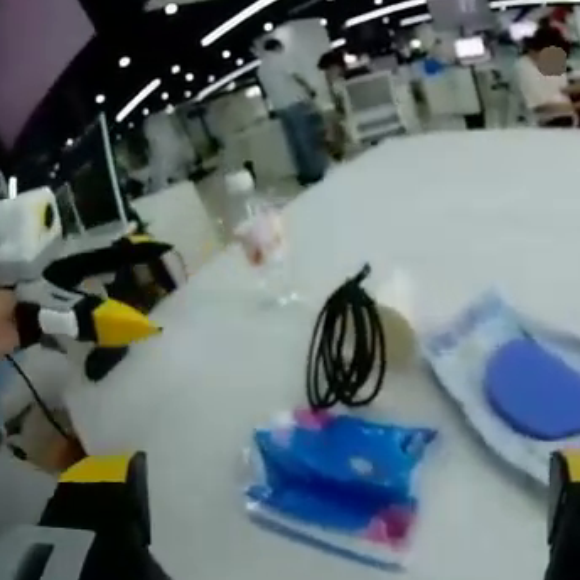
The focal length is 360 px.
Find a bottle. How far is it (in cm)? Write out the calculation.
Position in the image: (253, 218)
Opposite edges: (242, 247), (283, 226)
Size in the image = √((283 - 242)² + (247 - 226)²) = 46 px
Real size ≈ 5.5 cm
Distance from the camera = focal length × real size / size in the image = 360 × 5.5 / 46 = 43.0 cm
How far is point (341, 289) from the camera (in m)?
0.300
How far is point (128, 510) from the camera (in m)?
0.066
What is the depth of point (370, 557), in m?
0.186
